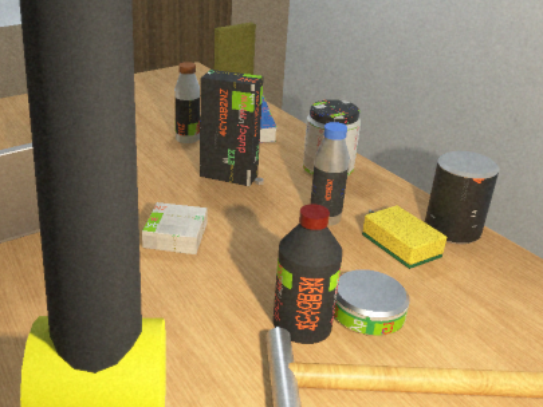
### From where this photo was taken, how far away is the sponge at (404, 236) (cm)? Round it.
86

### Is the hammer at (416, 380) at less than 80 centimeters from the camera? (Y/N)
Y.

### Between the hammer at (416, 380) and the box at (229, 126), how far is it (cm)? Round it.
48

### How far into the scene is the box at (229, 126), counting from the camera (cm)? Round it.
97

### How far back from the lens is pixel (119, 12) (cm)? Round it.
35

### If you measured from the camera, would pixel (125, 125) or pixel (366, 382) be closer?
pixel (125, 125)

